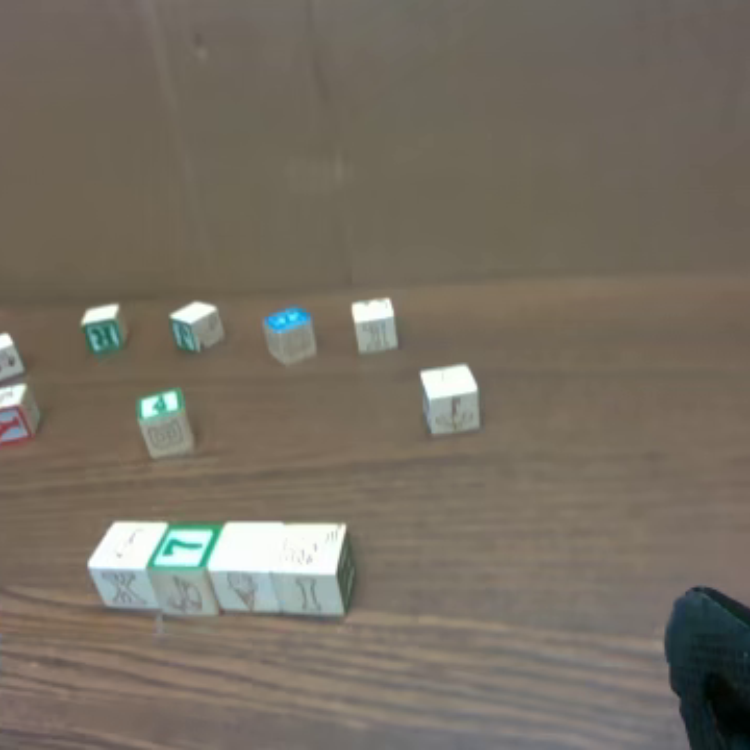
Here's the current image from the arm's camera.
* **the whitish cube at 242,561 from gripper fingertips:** 8.5 in
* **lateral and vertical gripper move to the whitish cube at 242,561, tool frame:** left by 1.8 in, down by 5.1 in
